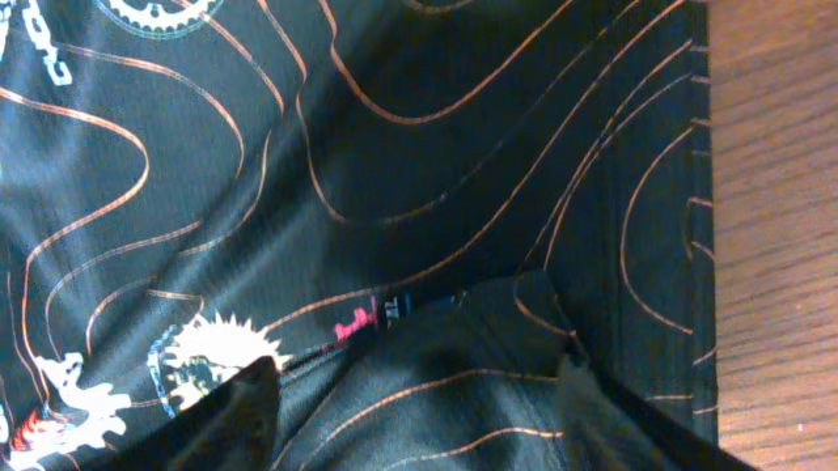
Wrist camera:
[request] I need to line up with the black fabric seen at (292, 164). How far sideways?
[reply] 3.0 centimeters left
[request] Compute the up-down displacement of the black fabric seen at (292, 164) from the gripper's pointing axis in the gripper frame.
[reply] 4.3 centimeters up
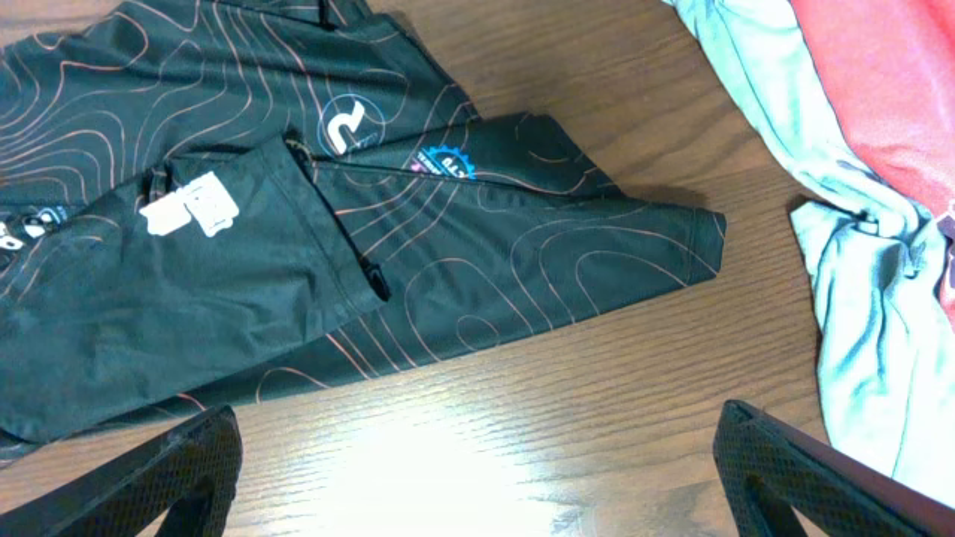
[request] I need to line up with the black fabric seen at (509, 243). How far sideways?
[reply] 2.2 centimeters right
